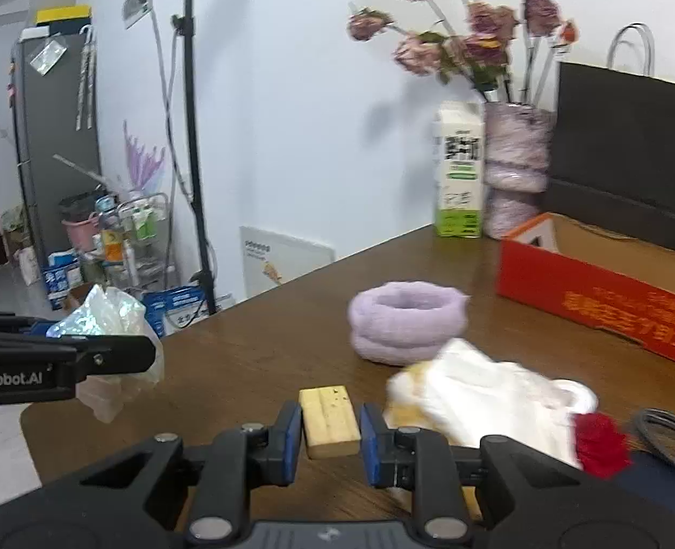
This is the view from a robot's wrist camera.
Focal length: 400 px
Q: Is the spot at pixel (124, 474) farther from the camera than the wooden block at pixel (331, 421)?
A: no
